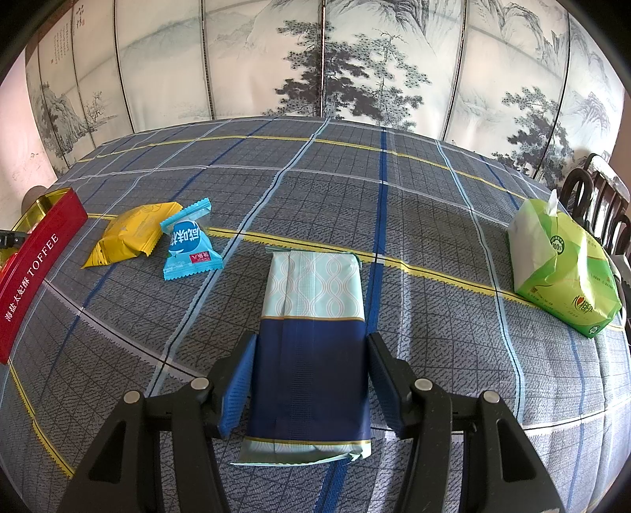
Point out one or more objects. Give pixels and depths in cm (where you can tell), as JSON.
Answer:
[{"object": "green tissue pack", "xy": [568, 268]}, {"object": "yellow packet", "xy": [132, 233], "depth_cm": 15.7}, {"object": "table", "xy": [414, 221], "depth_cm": 19.4}, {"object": "light blue packet", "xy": [189, 243], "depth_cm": 14.5}]

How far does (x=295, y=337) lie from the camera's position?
4.34 inches

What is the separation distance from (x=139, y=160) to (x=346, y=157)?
13.70 inches

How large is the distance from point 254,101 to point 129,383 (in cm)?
100.1

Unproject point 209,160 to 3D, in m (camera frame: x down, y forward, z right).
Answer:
(-0.147, 0.274, -0.133)

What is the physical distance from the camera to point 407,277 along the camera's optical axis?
15.4 centimetres

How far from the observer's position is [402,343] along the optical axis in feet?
0.407

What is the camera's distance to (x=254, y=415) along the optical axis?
8.8 cm

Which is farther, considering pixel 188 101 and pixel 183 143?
pixel 188 101

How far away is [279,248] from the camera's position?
0.169m

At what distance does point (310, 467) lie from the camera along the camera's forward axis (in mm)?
83

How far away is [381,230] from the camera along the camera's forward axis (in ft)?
0.603

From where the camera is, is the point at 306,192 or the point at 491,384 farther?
the point at 306,192

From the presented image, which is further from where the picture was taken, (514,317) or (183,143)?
(183,143)

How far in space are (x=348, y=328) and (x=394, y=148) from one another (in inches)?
11.99

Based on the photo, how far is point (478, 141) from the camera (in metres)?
0.696

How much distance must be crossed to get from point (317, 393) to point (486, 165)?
45.6 cm

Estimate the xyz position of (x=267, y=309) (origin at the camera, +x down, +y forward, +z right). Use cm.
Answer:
(1.8, 12.0, -2.2)
